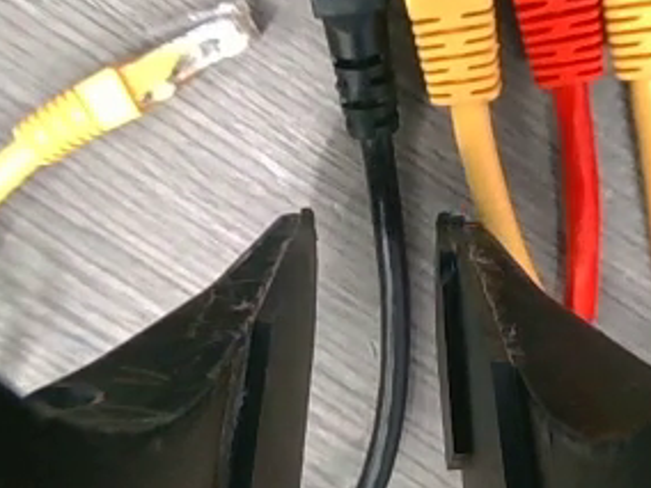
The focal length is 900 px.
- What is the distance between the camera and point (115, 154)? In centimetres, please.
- Approx. 16.6 cm
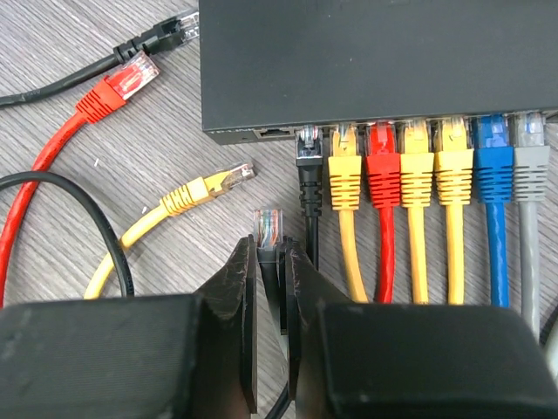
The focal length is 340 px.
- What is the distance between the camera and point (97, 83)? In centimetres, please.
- Approx. 16.9 cm
